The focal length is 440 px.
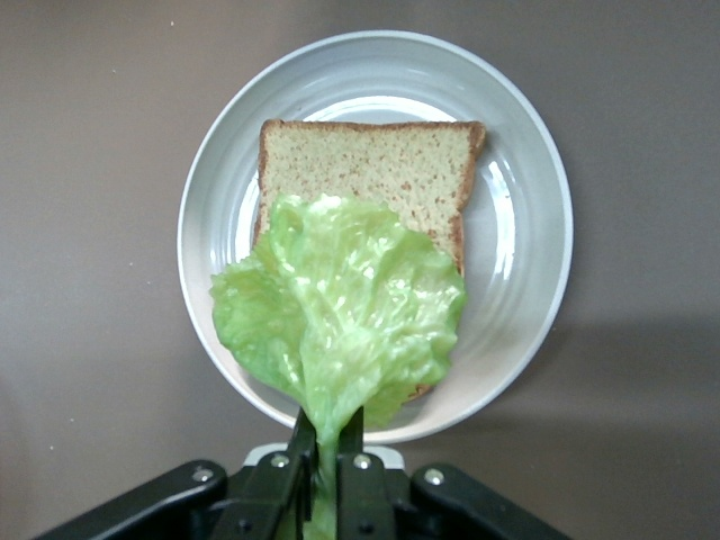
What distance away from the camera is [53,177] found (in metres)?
0.306

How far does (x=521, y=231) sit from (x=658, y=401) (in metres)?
0.096

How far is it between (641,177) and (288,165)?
16.6 cm

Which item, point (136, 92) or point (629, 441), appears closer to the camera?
point (629, 441)

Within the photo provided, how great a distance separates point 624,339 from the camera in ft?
0.644

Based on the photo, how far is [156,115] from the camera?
0.919ft

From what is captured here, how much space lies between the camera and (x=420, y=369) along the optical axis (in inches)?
5.64

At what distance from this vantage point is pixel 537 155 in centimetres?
19.0

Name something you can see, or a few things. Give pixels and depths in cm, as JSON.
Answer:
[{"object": "lettuce leaf", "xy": [338, 315], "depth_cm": 14.0}]

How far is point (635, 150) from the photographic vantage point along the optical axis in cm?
19.7

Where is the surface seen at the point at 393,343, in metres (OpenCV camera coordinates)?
(0.010, 0.023, 0.139)

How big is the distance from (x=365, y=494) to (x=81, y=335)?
10.72 inches

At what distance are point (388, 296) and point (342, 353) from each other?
0.080 feet

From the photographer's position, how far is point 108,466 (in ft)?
0.926

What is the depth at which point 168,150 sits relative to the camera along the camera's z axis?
27.6cm

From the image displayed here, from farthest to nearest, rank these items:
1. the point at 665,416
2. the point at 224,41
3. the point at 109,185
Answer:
1. the point at 109,185
2. the point at 224,41
3. the point at 665,416

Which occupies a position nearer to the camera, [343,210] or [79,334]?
[343,210]

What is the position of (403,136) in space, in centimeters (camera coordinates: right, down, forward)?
(1.9, -6.4, 20.5)
